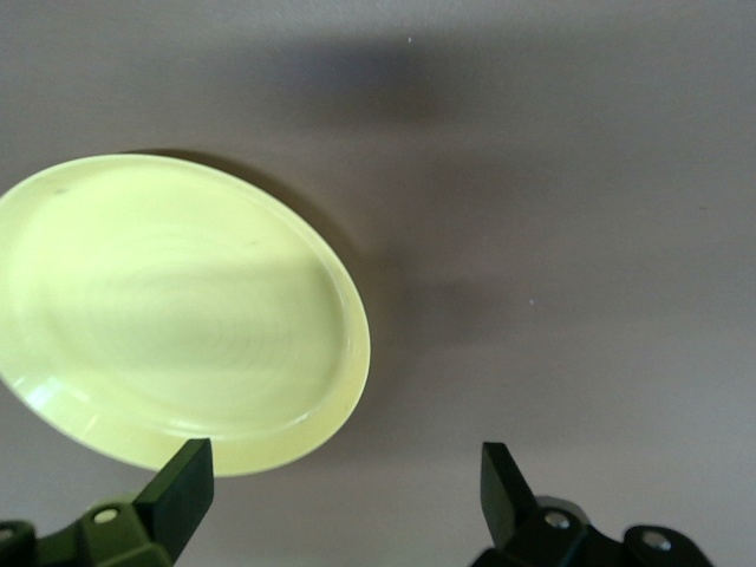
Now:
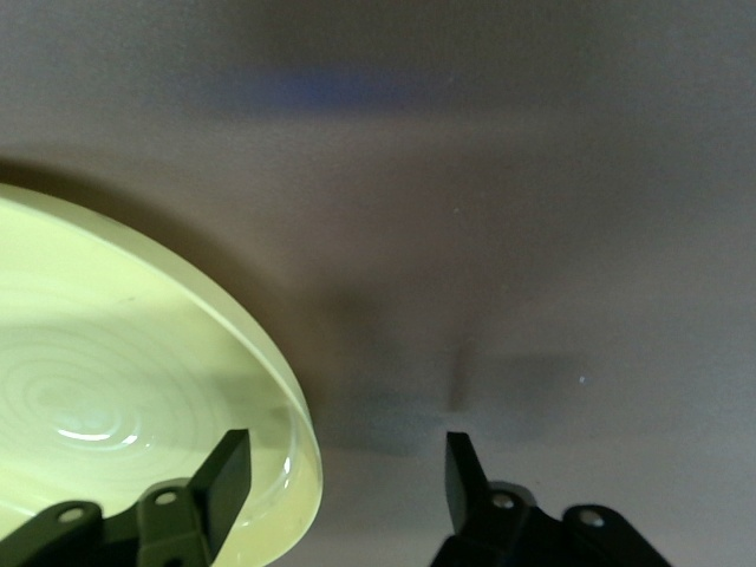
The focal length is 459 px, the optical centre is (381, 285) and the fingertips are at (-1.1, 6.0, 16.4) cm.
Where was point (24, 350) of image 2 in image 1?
[171, 280]
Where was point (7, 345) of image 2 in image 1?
[161, 276]
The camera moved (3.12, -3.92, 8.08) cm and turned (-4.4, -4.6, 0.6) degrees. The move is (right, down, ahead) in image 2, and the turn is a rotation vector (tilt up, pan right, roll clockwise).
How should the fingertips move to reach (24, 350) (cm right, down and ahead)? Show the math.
Match in image 1: (171, 280)
Lens distortion: small
Without the rotation = (171, 280) rotated by (4.4, 4.6, -0.6) degrees = (213, 247)
Shift in x = 213 − 24 = 189 px
Pixels from centre = 213 − 381 = -168 px
Depth = (focal length × move right − pixels from centre × move ahead) ÷ shift = (459 × 3.12 − (-168) × 8.08) ÷ 189 = (1432.08 − (-1357.44)) ÷ 189 = 2789.52 ÷ 189 = 14.8 cm
Right of the camera ≈ -11.7 cm
Down from the camera ≈ 2.1 cm
From the fingertips = (right, down, depth) − fingertips = (-11.7, 2.1, 14.8) − (-1.1, 6.0, 16.4) = (-10.6, -3.9, -1.6) cm
Is that point where the fingertips would close? no
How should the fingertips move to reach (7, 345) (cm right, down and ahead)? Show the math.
Match in image 1: (161, 276)
Lens distortion: small
Without the rotation = (161, 276) rotated by (4.4, 4.6, -0.6) degrees = (204, 244)
Shift in x = 204 − 7 = 197 px
Pixels from centre = 204 − 381 = -177 px
Depth = (focal length × move right − pixels from centre × move ahead) ÷ shift = (459 × 3.12 − (-177) × 8.08) ÷ 197 = (1432.08 − (-1430.16)) ÷ 197 = 2862.24 ÷ 197 = 14.5 cm
Right of the camera ≈ -12.0 cm
Down from the camera ≈ 1.9 cm
From the fingertips = (right, down, depth) − fingertips = (-12.0, 1.9, 14.5) − (-1.1, 6.0, 16.4) = (-10.9, -4.1, -1.9) cm
Is that point where the fingertips would close? no
